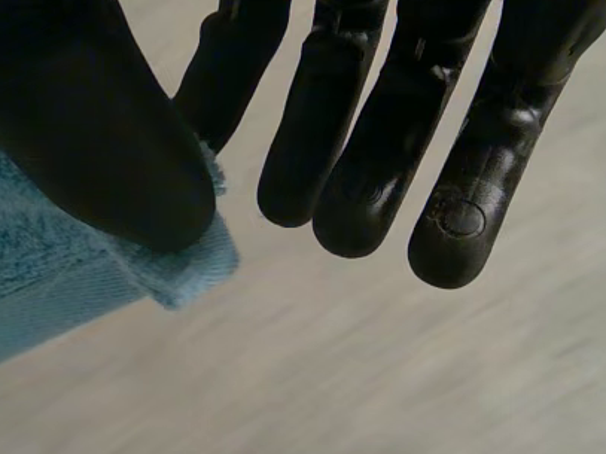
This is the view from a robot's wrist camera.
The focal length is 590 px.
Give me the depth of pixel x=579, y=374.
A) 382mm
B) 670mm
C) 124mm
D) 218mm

B

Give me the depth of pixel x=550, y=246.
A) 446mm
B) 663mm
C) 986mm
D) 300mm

B

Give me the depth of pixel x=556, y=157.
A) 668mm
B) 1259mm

A

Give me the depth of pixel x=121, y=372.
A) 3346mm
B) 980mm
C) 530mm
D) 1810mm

C

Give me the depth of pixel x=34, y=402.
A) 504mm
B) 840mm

A

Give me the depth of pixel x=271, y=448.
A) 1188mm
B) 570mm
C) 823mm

B

